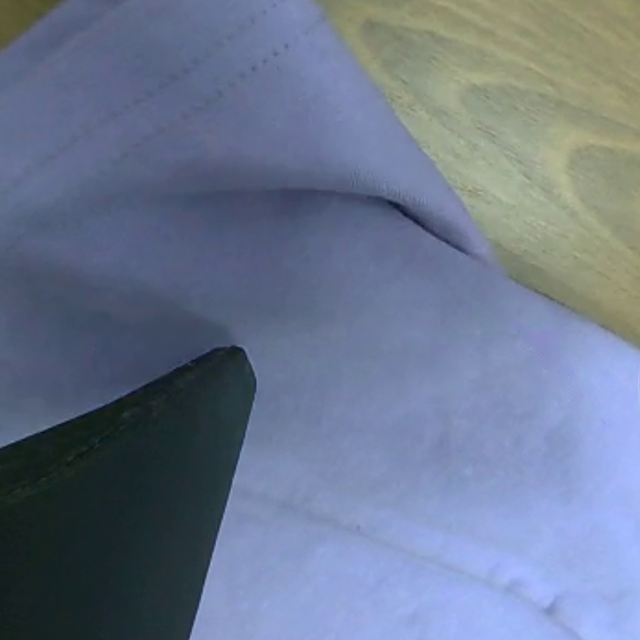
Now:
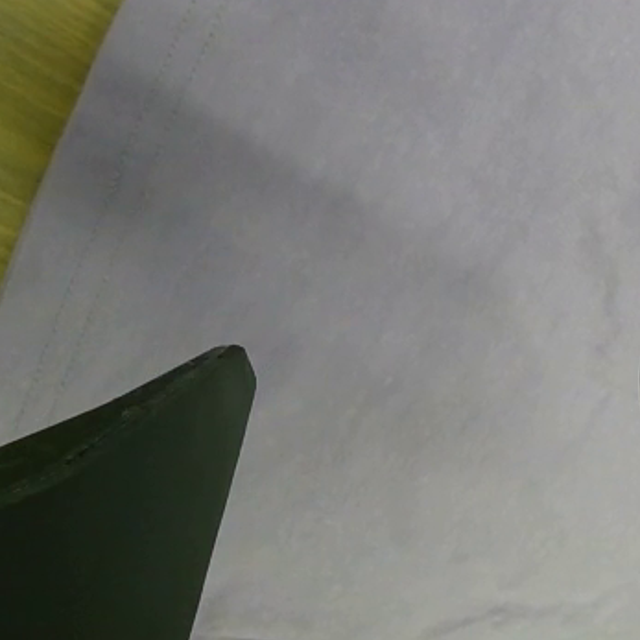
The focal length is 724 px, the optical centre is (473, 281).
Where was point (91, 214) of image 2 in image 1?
out of view
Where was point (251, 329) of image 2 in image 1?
out of view
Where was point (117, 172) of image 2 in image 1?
out of view
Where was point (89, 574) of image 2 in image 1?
on the gripper
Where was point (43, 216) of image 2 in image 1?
out of view
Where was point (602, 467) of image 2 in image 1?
out of view
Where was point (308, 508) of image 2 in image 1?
out of view
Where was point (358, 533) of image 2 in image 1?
out of view
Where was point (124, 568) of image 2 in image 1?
on the gripper
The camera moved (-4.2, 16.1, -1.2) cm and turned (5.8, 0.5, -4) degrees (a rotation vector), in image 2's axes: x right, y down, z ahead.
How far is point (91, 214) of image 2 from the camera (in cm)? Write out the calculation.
Same point in image 1: out of view, so can't triangulate
Depth by eye ≈ 17.5 cm
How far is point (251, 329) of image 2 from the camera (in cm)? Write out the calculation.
Same point in image 1: out of view, so can't triangulate
Depth by eye ≈ 20.2 cm
